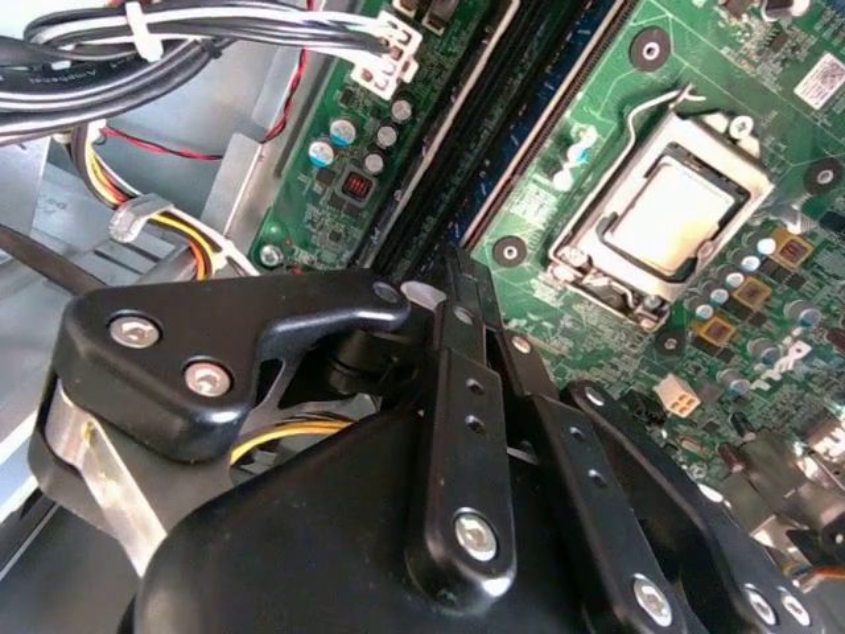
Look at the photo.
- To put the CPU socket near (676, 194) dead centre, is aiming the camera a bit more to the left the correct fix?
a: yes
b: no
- b
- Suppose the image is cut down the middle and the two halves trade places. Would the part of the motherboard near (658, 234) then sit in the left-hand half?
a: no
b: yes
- b
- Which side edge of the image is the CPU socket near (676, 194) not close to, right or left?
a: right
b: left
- b
